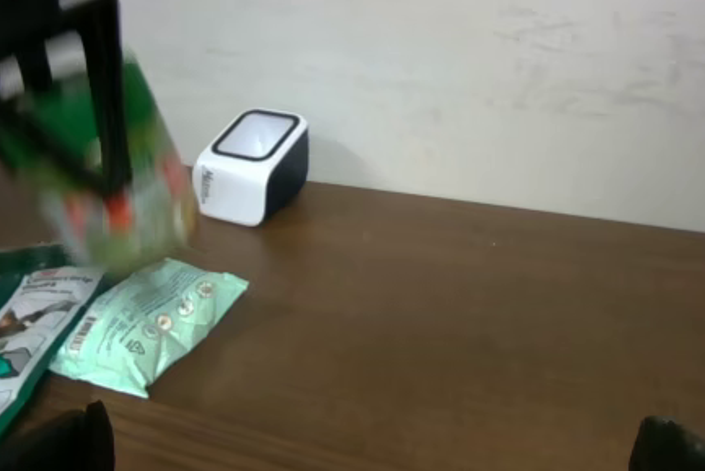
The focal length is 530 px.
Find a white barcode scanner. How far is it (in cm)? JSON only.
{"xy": [253, 163], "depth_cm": 52.8}
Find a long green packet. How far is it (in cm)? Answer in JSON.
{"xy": [147, 320], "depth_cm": 33.9}
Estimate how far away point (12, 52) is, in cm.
19.4
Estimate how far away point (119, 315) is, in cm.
34.2
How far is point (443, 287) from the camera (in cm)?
46.1
